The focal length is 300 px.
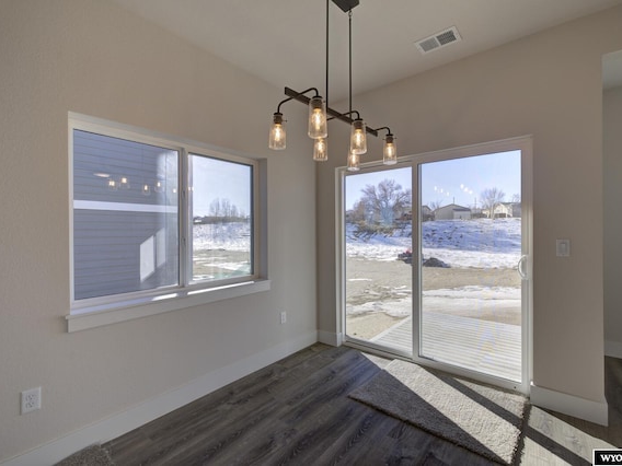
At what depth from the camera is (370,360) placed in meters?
3.16

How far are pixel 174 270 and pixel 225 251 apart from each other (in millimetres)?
490

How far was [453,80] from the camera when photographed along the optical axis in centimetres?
272

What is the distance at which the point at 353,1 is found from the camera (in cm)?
194

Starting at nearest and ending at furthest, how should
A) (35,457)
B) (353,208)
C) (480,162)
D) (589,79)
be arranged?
(35,457) → (589,79) → (480,162) → (353,208)

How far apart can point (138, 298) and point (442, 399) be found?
2.49 m

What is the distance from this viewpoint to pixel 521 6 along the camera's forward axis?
2.04 meters

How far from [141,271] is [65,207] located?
2.29 ft

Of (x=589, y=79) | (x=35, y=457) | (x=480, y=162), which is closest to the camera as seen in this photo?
(x=35, y=457)

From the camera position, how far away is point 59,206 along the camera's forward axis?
74.1 inches

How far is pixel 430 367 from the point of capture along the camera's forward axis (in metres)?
2.95

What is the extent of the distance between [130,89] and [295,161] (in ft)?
5.43

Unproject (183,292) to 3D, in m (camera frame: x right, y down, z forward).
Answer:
(-1.05, 0.49, 2.54)

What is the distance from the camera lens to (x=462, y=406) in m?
2.28

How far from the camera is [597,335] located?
2.11m

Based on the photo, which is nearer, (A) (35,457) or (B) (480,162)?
(A) (35,457)

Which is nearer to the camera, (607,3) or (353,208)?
(607,3)

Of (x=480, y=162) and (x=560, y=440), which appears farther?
(x=480, y=162)

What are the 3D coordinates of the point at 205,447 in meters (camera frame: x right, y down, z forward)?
(-0.67, 1.37, 1.96)

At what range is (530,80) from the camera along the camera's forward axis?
7.70ft

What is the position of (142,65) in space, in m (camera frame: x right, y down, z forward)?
(-1.20, -1.20, 2.21)

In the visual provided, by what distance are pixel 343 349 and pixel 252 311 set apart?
1203mm

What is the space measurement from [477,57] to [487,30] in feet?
1.04
